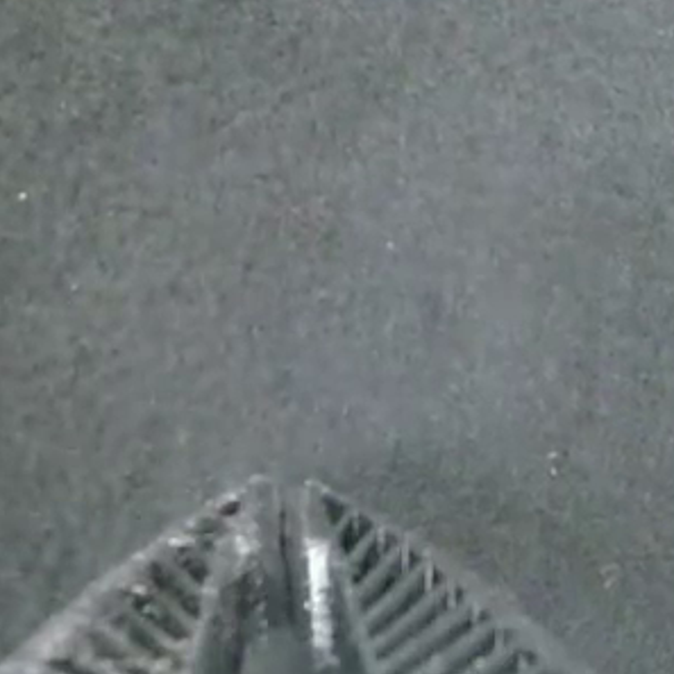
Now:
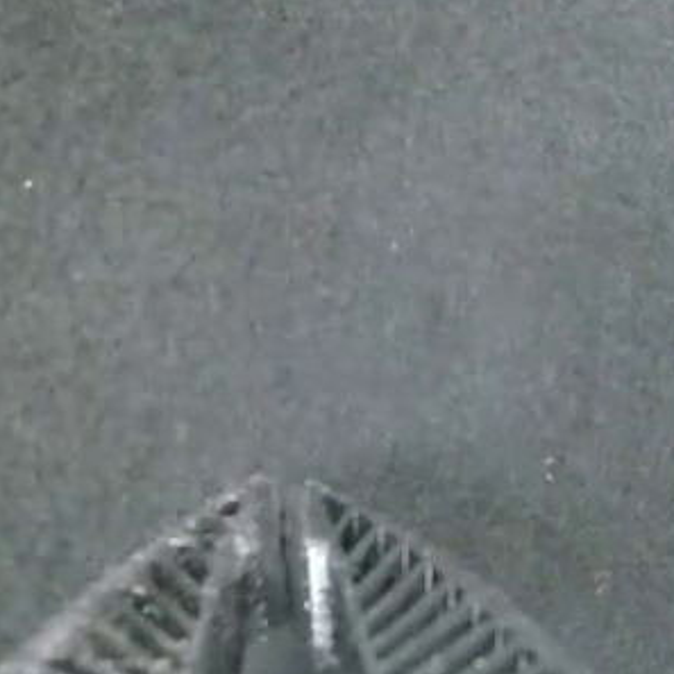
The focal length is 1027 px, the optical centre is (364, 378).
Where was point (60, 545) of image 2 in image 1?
[64, 554]
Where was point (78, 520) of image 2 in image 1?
[82, 529]
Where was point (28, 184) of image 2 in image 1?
[23, 196]
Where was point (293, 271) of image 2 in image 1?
[290, 273]
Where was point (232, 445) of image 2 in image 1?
[234, 449]
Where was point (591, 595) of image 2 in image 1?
[599, 588]
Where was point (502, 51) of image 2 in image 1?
[493, 46]
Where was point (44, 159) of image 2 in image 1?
[38, 171]
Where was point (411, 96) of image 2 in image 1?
[403, 95]
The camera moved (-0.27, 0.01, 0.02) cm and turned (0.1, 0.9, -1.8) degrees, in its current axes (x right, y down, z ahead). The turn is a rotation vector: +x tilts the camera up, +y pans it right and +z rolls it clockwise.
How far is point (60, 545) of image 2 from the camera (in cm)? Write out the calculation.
Same point in image 1: (64, 554)
Lens distortion: small
Without the rotation = (64, 554) rotated by (-0.1, -0.9, 1.8) degrees = (41, 547)
Shift in x = 41 - 60 = -19 px
Pixels from centre = 41 - 364 = -323 px
Depth = (focal length × move right - pixels from centre × move ahead) / shift = (1027 × (-0.27) - (-323) × 0.02) / (-19) = (-277.29 - (-6.46)) / (-19) = -270.83 / (-19) = 14.3 cm
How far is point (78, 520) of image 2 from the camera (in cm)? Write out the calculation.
Same point in image 1: (82, 529)
Lens distortion: small
Without the rotation = (82, 529) rotated by (-0.1, -0.9, 1.8) degrees = (60, 522)
Shift in x = 60 - 78 = -18 px
Pixels from centre = 60 - 364 = -304 px
Depth = (focal length × move right - pixels from centre × move ahead) / shift = (1027 × (-0.27) - (-304) × 0.02) / (-18) = (-277.29 - (-6.08)) / (-18) = -271.21 / (-18) = 15.1 cm
